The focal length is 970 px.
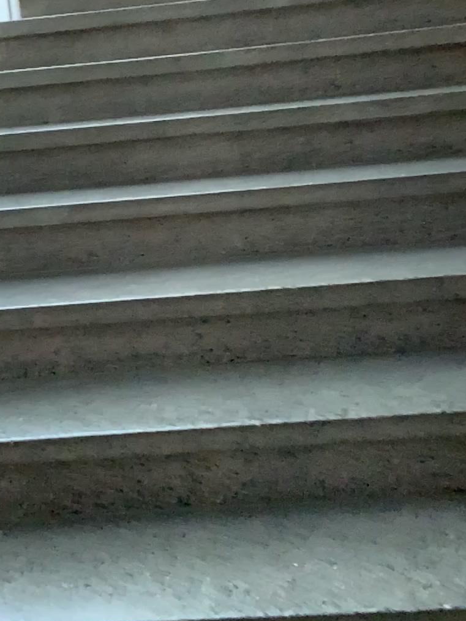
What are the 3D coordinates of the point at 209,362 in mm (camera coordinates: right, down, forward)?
(-45, 101, 1930)

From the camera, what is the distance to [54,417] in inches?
68.8

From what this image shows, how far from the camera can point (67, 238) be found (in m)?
2.25

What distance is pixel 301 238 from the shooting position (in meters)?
2.17

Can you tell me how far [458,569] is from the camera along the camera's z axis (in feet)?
4.63

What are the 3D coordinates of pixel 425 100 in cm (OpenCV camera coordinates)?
(47, -51, 231)

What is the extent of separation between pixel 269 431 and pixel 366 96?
1060 mm

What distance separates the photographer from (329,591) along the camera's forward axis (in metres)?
1.40

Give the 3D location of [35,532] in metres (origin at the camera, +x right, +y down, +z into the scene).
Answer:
(-0.33, 0.37, 1.70)

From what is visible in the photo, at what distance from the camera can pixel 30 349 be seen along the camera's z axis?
6.65ft

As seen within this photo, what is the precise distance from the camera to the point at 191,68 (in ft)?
9.13

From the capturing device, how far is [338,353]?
1.90 meters

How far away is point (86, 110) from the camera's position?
2.74 metres
